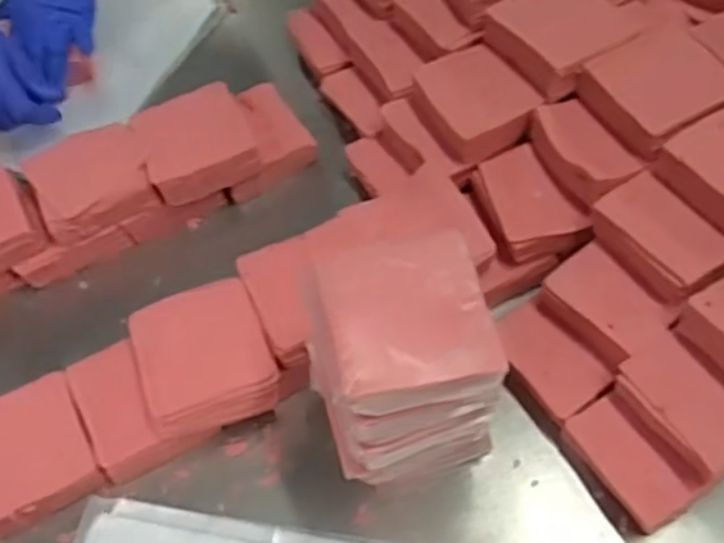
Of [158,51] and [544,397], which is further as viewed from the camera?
[158,51]

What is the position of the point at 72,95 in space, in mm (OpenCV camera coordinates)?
(-296, -180, 836)

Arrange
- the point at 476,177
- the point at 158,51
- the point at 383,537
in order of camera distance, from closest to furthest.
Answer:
the point at 383,537 → the point at 476,177 → the point at 158,51

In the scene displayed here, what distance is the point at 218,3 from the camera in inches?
35.06

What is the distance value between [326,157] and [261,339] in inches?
9.53

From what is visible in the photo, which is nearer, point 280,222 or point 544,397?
point 544,397

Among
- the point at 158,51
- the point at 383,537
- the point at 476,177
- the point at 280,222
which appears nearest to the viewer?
the point at 383,537

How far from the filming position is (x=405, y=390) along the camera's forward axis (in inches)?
16.51

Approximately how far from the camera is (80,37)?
81.7cm

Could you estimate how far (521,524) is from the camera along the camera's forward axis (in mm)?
555

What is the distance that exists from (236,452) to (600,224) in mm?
317

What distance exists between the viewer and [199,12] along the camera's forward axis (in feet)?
2.908

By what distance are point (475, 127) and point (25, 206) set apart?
0.378 meters

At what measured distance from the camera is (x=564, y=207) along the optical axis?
0.615 m

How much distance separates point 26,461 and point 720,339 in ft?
1.577

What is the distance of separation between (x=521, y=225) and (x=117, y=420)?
337 mm

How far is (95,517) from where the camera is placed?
578 millimetres

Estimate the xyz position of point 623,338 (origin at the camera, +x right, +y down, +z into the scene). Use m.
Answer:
(0.180, 0.046, 0.549)

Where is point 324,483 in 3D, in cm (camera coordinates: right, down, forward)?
(-2.7, 15.4, 58.6)

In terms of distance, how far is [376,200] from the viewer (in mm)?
660

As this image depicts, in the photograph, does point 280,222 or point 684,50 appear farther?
point 280,222

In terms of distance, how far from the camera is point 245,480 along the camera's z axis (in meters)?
0.588

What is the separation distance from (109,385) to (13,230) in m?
0.169
